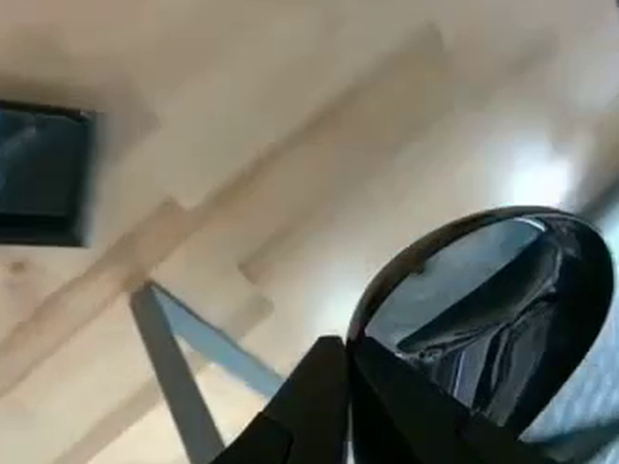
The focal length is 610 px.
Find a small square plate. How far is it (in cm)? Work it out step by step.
Position in the image: (12, 148)
Edge pixels: (8, 244), (13, 102)
Size in the image = √((13 − 8)² + (244 − 102)²) = 142 px
Real size ≈ 6.0 cm
Depth = focal length × real size ÷ size in the image = 610 × 6.0 ÷ 142 = 25.8 cm
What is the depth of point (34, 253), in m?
0.28
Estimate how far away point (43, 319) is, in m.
0.30
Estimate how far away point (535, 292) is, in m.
0.13
